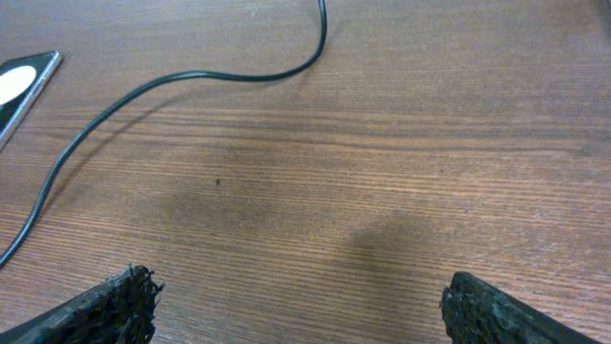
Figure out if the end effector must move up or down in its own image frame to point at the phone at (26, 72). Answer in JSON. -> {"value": "up"}
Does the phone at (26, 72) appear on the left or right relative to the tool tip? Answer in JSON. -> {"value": "left"}
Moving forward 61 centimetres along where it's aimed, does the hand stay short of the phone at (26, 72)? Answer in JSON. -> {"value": false}
